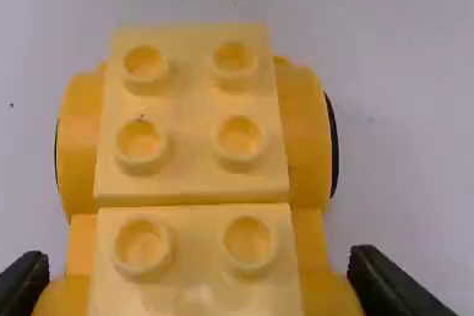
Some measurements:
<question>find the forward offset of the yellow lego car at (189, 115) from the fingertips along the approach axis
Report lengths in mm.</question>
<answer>8 mm.</answer>
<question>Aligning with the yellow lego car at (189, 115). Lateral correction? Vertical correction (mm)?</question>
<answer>Left by 3 mm, up by 32 mm.</answer>
